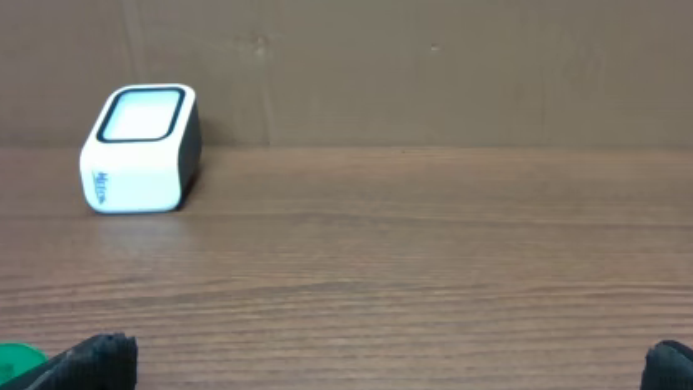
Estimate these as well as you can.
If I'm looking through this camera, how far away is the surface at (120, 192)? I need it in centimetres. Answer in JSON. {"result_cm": 50.9}
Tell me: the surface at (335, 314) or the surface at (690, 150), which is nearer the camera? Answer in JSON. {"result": "surface at (335, 314)"}
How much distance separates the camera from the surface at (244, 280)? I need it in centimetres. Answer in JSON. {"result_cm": 42.2}
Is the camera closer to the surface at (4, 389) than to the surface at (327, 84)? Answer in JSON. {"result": true}
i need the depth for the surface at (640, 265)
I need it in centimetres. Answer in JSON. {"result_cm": 40.6}
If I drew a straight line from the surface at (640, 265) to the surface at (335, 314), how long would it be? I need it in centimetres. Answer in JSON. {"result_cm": 23.8}
